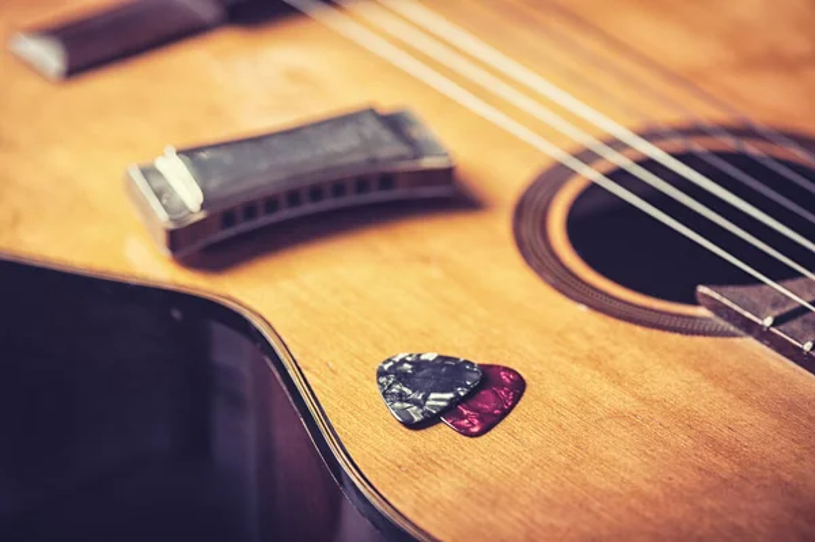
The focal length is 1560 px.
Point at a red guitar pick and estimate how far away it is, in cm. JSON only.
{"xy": [486, 401], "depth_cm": 40.9}
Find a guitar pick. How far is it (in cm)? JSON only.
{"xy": [424, 385], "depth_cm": 41.1}
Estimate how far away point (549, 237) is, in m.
0.472
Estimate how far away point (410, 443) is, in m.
0.399
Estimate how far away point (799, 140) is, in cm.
52.3
